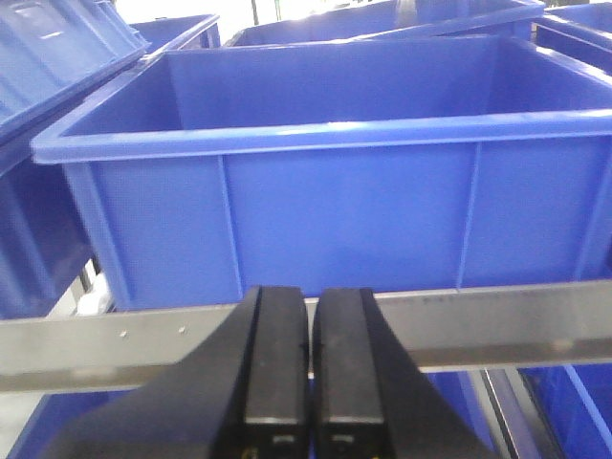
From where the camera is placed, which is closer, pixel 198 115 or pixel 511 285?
pixel 511 285

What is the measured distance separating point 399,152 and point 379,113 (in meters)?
0.331

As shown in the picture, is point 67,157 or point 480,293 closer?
point 67,157

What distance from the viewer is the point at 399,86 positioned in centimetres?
65.7

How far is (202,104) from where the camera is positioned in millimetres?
671

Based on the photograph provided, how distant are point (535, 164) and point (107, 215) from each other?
33.4cm

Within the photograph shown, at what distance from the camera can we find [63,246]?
46.8cm

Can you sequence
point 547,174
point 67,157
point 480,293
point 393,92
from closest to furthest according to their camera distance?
point 67,157 → point 547,174 → point 480,293 → point 393,92

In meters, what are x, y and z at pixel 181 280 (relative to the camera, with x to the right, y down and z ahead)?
(-0.098, 0.063, 0.409)

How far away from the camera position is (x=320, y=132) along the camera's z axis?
1.099 feet

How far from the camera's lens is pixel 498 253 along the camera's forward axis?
40.3 cm

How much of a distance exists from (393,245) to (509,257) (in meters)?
0.100

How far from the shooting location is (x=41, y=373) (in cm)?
44.8

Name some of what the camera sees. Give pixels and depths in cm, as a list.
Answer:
- large blue bin (335, 211): 38.0 cm
- steel shelf rail (507, 320): 42.0 cm

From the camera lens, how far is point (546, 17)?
66.9cm

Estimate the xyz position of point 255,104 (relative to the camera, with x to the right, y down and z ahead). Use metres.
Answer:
(-0.056, -0.148, 0.673)

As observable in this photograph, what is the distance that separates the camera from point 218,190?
36.6cm

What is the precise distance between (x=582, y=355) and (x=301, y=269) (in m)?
0.272
